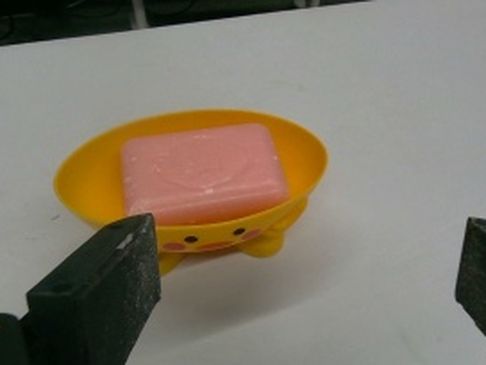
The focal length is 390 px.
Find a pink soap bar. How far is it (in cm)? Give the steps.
Pixel: (202, 174)
Opposite edges: (124, 186), (280, 167)
Apparent span = √((280 − 124)² + (186 − 167)²) = 157 px
Real span ≈ 7.2 cm
Depth = focal length × real span / apparent span = 390 × 7.2 / 157 = 17.9 cm
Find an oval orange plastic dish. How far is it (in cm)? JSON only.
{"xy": [90, 174], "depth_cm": 18.8}
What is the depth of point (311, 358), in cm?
19.0
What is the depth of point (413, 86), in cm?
33.6
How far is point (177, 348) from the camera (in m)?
0.187
